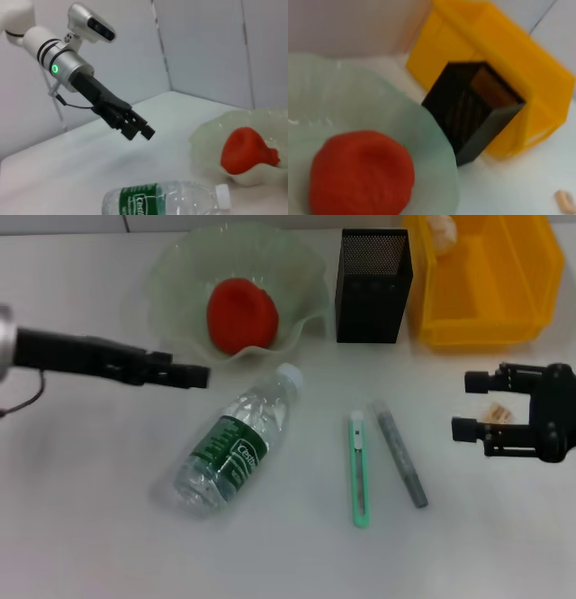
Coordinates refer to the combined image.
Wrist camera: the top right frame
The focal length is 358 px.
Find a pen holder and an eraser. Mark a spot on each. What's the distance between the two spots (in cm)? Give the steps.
Pen holder: at (473, 111), depth ≈ 36.4 cm
Eraser: at (565, 202), depth ≈ 49.6 cm
Offset across the image ≈ 18.0 cm
Depth offset = 49.6 − 36.4 = 13.2 cm
Total distance = √(offset across the image² + depth offset²) = √(18.0² + 13.2²) = 22.3 cm
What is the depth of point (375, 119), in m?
0.393
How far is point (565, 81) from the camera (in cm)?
51.5
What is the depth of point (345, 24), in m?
0.429
